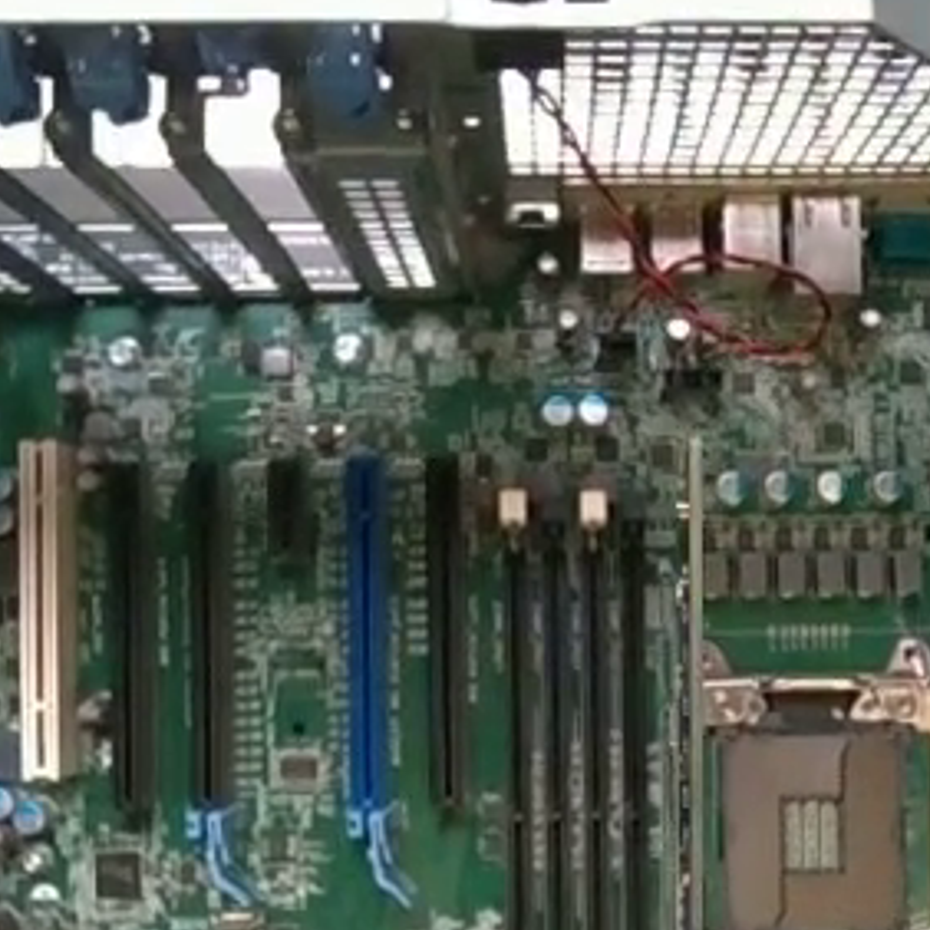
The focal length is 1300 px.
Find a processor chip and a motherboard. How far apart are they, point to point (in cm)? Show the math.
Processor chip: pixel (812, 799), depth ≈ 34.6 cm
Motherboard: pixel (469, 700), depth ≈ 34.4 cm
Gap in the image plane ≈ 9.5 cm
Depth gap = 34.6 - 34.4 = 0.2 cm
Distance = sqrt(gap in the image plane^2 + depth gap^2) = sqrt(9.5^2 + 0.2^2) = 9.5 cm
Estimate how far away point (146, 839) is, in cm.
34.1
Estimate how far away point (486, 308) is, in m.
0.347
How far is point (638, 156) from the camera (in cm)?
29.6
